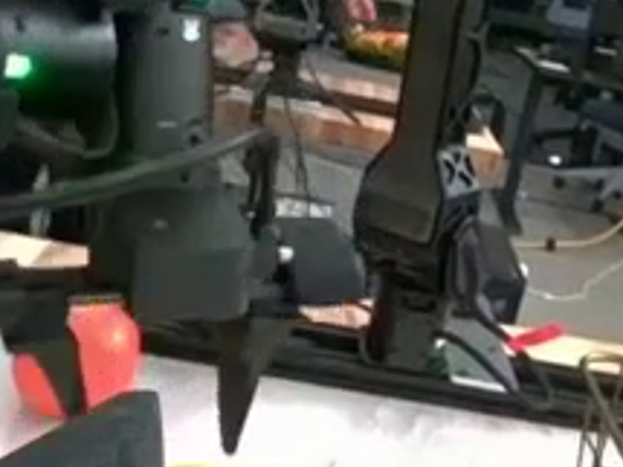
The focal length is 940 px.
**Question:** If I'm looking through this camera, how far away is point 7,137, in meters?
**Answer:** About 0.356 m from the camera.

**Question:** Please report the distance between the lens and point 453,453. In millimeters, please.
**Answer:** Looks like 602 mm.

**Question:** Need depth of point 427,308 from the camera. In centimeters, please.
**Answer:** Depth: 66.6 cm.

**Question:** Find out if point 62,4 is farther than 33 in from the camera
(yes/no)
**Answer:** no

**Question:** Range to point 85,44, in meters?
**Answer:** The depth is 0.372 m.

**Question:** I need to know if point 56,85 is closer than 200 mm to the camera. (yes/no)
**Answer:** no

